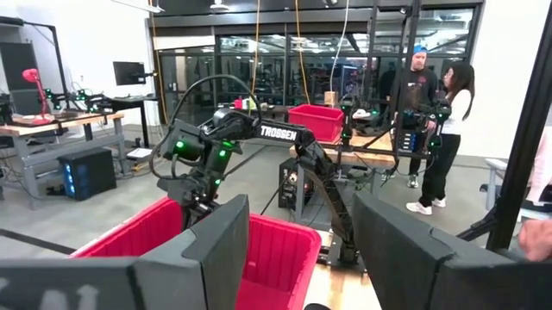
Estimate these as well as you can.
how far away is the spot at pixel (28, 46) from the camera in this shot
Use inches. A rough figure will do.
118 inches
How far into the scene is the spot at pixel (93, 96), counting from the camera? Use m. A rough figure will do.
3.50 metres
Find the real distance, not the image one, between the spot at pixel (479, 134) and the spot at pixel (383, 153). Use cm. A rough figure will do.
372 centimetres
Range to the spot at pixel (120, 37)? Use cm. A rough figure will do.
476 centimetres
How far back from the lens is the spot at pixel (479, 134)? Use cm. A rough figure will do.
470 centimetres
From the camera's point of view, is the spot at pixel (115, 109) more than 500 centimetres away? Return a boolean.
false
